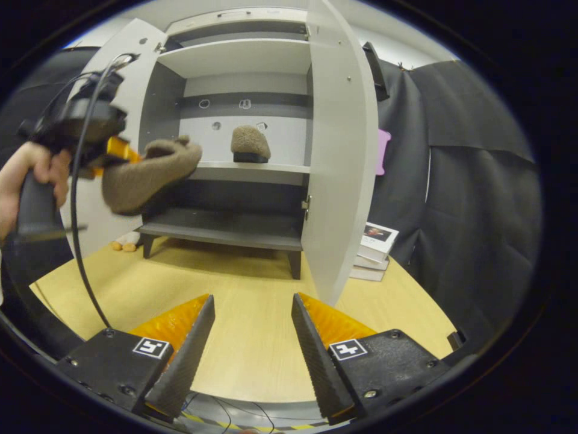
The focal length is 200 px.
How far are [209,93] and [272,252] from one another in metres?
0.738

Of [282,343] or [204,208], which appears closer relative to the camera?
[282,343]

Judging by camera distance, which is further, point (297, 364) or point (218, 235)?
point (218, 235)

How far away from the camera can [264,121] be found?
24.52 inches

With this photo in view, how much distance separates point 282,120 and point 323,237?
0.548 metres

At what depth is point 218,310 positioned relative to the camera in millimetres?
350

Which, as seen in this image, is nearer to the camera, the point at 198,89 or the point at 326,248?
the point at 326,248

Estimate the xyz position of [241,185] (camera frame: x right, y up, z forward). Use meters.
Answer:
(-0.177, 0.136, 0.700)

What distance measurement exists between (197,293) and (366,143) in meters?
0.465

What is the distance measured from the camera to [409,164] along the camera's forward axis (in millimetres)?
887

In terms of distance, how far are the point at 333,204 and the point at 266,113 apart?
1.813 feet

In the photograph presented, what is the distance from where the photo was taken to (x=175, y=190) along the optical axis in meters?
0.670

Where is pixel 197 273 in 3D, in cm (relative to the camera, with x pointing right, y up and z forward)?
(-24.6, -17.8, 46.7)

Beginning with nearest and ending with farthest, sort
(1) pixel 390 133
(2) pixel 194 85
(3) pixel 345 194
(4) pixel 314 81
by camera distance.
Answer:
(3) pixel 345 194, (4) pixel 314 81, (2) pixel 194 85, (1) pixel 390 133

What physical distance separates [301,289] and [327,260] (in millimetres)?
245

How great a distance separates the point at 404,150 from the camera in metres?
0.867

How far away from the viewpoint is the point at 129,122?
30.9cm

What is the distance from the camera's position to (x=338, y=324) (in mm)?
98

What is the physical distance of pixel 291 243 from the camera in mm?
462

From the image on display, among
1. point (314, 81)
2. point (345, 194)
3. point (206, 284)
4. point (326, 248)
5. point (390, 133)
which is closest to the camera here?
point (345, 194)

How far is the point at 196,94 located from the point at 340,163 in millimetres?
709

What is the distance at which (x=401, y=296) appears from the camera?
46.3 cm

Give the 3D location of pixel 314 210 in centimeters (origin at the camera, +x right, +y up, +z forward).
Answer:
(4.9, 1.4, 36.6)
